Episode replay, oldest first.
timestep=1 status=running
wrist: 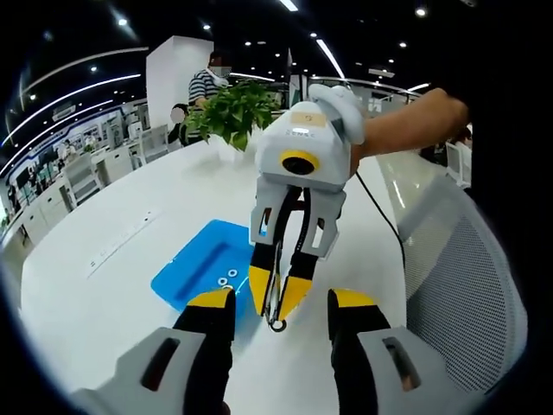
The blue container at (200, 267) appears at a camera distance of 27.5 centimetres.
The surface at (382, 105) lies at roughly 473.0 centimetres from the camera.
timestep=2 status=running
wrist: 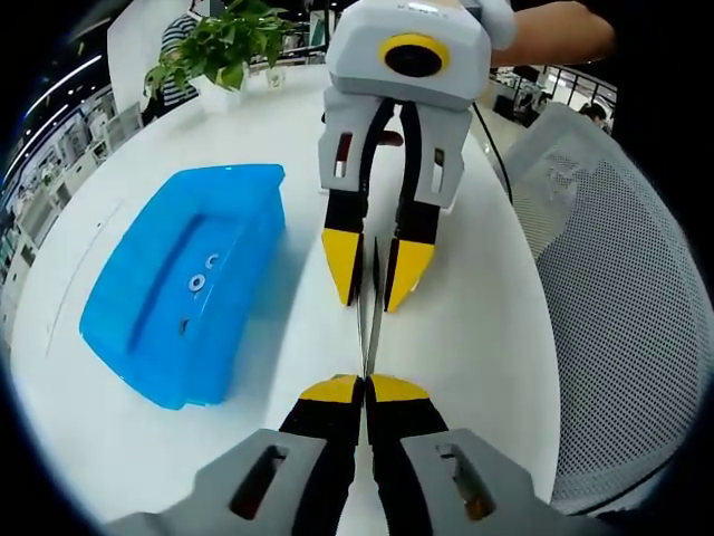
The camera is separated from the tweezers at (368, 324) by 14.5 centimetres.
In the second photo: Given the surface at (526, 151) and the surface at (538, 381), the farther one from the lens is the surface at (526, 151).
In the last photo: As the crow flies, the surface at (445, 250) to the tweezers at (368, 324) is 9.0 centimetres.
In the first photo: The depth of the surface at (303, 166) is 12.2 centimetres.
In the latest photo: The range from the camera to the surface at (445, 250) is 18.5 centimetres.
